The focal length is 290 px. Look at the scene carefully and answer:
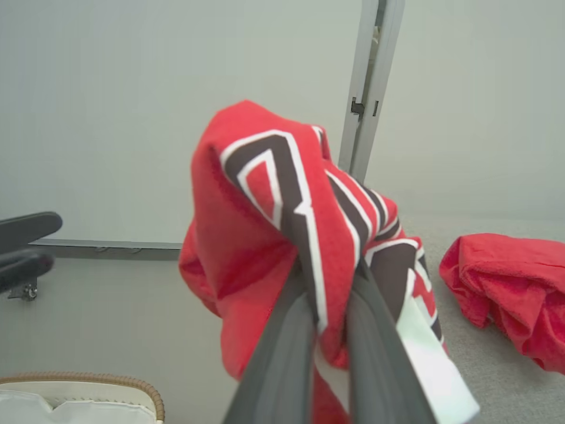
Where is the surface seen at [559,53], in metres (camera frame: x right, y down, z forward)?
(0.638, -0.367, 0.573)

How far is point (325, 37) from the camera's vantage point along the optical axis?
583 millimetres

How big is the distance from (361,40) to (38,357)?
923 millimetres

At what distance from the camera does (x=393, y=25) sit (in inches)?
22.37

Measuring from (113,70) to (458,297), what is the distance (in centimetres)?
72.4

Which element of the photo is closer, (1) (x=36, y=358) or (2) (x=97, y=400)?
(2) (x=97, y=400)

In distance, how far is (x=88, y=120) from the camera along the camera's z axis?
0.666 m

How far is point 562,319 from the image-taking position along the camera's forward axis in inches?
8.28

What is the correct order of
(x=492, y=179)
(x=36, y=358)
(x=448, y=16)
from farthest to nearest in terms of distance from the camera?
(x=492, y=179) > (x=36, y=358) > (x=448, y=16)

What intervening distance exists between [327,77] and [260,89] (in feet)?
0.485

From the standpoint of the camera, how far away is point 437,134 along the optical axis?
26.59 inches

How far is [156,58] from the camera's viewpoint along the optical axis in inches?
23.76

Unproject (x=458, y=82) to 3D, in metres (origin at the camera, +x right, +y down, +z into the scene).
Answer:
(0.401, -0.298, 0.614)

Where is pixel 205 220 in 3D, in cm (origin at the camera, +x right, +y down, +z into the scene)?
(-2.7, 0.3, 10.5)

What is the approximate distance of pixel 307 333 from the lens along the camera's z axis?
0.219 feet

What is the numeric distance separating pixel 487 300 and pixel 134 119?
719mm

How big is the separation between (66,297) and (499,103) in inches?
45.42

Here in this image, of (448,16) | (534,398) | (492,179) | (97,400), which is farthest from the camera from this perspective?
(492,179)

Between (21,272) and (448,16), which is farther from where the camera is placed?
(448,16)

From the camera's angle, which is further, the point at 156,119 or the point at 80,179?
the point at 80,179

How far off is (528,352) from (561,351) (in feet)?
0.092

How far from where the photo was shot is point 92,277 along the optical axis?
0.819m

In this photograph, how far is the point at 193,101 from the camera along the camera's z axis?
2.121 feet
